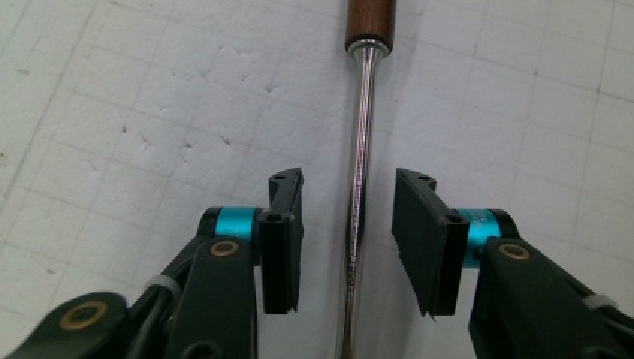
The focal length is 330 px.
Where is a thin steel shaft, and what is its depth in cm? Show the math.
Location: (368, 50)
Endpoints: (357, 318), (368, 40)
Apparent size = sqrt((368 - 357)^2 + (318 - 40)^2) = 278 px
Actual size: about 9.4 cm
Depth = focal length * actual size / apparent size = 330 * 9.4 / 278 = 11.2 cm
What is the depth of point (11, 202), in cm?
11.7
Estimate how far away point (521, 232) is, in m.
0.114
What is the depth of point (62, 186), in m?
0.118
